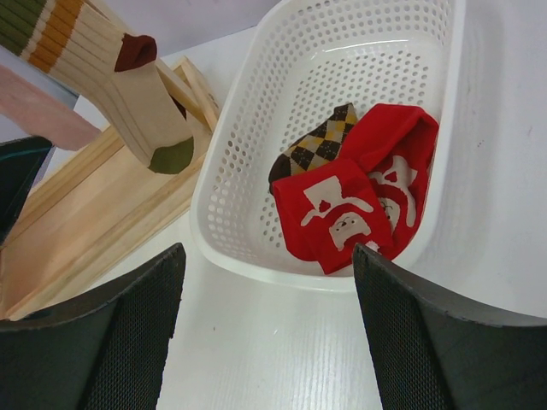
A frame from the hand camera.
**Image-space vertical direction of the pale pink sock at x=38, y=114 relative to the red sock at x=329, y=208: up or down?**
Up

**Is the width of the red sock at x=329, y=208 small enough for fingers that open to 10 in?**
Yes

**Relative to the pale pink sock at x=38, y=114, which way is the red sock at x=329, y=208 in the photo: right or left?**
Right

